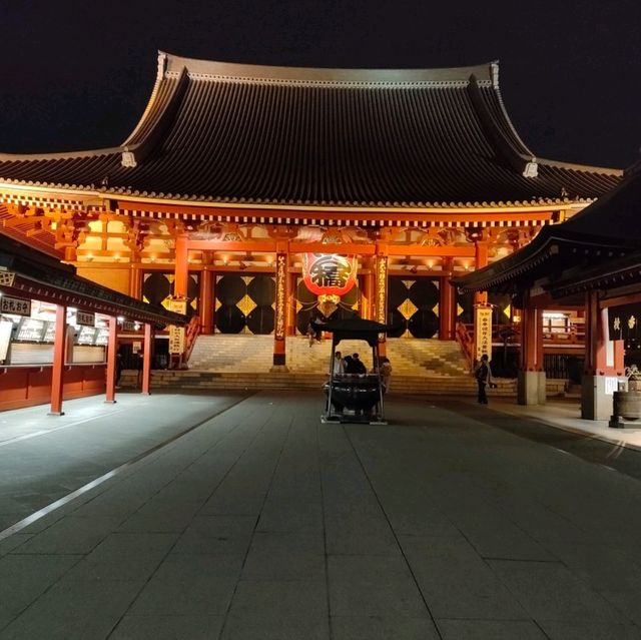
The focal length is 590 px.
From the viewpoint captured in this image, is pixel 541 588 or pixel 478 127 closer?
pixel 541 588

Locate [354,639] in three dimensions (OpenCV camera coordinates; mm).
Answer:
(160, 1526, 2820)

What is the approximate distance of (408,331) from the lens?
2541cm

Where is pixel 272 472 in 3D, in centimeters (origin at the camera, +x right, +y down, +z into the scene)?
(-53, 170, 659)

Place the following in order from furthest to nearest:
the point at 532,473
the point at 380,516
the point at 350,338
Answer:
1. the point at 350,338
2. the point at 532,473
3. the point at 380,516

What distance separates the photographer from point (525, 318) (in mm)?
16203

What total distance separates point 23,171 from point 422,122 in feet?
51.7

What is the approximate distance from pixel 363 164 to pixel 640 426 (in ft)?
47.7

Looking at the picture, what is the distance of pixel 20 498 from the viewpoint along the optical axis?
17.5ft

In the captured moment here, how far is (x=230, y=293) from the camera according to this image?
83.4ft

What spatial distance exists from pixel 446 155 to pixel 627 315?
13.5 metres

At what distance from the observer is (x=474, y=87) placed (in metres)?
26.0

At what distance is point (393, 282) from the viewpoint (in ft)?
84.4

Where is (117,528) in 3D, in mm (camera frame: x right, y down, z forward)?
(-1529, 1571, 4453)

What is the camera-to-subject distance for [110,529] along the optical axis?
443 cm

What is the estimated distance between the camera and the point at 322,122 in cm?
2498

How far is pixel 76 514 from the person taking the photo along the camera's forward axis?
15.8 ft

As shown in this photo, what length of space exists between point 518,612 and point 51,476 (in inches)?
195

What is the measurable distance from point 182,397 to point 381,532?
1199 cm

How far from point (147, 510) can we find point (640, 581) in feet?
12.0

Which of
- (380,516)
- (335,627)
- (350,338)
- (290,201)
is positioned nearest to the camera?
(335,627)

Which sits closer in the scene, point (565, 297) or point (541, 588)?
point (541, 588)

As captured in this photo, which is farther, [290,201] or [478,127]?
[478,127]
